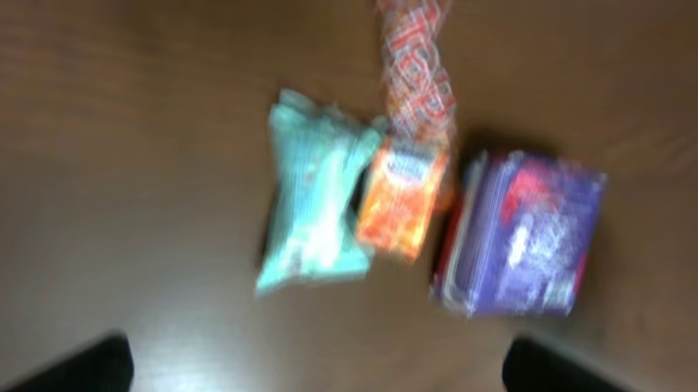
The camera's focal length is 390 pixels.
Tell me whether the orange packet seen at (403, 198) sits left of the fingers. Reply YES or NO. -> NO
Please estimate how far the red-brown bar seen at (415, 65) lies ahead of the gripper tips along its pointing axis. Answer in a sentence. -> The approach depth from the fingertips to the red-brown bar seen at (415, 65) is about 8.9 inches.
Relative to the gripper's current aim, how far over and up or down is the red-brown bar seen at (415, 65)? Answer in a sentence. -> To line the gripper up with the red-brown bar seen at (415, 65), it should move 2.8 inches right and 1.9 inches up.
